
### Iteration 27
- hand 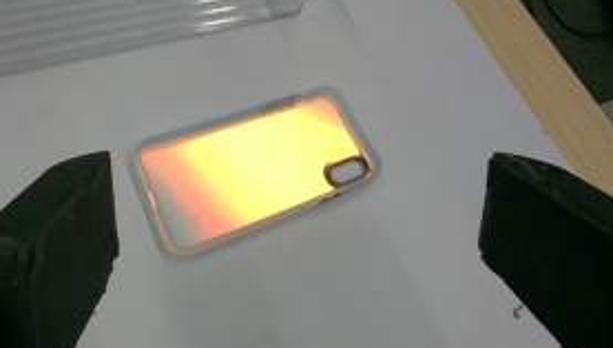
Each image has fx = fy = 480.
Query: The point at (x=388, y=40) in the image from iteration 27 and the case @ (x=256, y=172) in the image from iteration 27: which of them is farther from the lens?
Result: The point at (x=388, y=40) in the image from iteration 27.

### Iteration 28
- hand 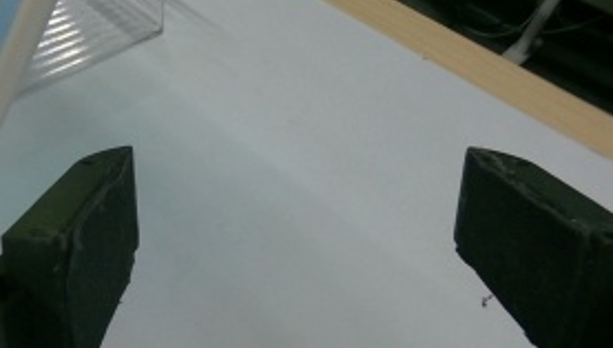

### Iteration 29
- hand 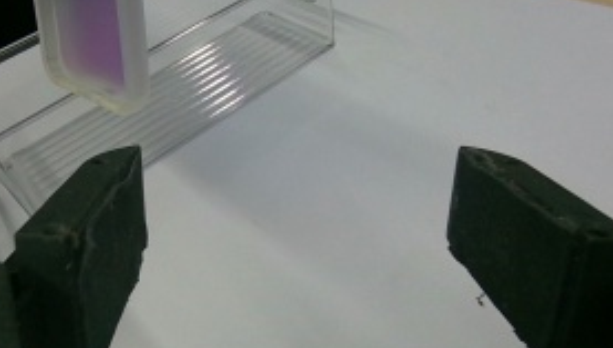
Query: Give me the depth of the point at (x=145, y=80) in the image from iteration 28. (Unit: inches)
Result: 12.4 inches.
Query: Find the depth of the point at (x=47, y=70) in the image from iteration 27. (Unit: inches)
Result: 11.1 inches.
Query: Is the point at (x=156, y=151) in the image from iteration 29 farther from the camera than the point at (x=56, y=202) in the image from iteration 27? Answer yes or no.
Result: Yes.
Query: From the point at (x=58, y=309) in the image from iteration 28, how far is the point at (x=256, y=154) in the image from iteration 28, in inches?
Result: 9.1 inches.
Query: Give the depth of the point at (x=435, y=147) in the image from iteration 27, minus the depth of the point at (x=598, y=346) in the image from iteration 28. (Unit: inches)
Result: 10.7 inches.
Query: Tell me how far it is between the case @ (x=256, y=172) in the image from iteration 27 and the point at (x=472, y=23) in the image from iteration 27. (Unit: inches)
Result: 10.1 inches.
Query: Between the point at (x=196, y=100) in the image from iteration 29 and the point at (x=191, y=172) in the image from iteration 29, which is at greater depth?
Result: The point at (x=196, y=100) in the image from iteration 29.
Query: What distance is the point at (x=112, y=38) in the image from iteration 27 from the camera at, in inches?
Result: 11.9 inches.
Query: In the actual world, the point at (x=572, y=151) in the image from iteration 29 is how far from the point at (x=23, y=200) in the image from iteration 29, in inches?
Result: 12.2 inches.
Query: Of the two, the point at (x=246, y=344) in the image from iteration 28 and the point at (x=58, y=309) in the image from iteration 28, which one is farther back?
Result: The point at (x=246, y=344) in the image from iteration 28.
